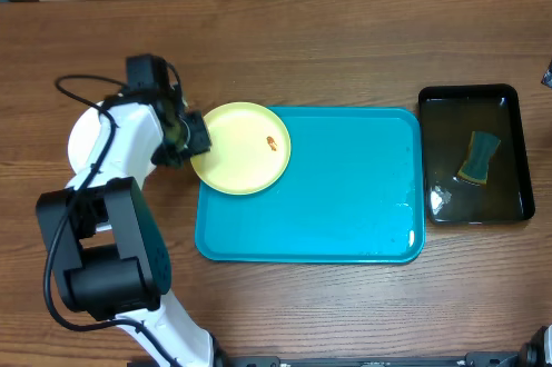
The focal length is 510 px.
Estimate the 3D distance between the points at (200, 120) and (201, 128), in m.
0.013
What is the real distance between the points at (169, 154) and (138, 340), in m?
0.339
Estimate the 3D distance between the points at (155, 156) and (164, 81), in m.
0.141
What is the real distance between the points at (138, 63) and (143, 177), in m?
0.230
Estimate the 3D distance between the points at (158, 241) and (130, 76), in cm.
31.0
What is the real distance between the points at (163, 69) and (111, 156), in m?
0.260
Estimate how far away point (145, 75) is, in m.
0.727
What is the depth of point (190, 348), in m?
0.634
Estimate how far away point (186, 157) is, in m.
0.845
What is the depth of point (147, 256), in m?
0.485
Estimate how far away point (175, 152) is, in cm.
81.9
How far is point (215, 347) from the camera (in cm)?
70.8
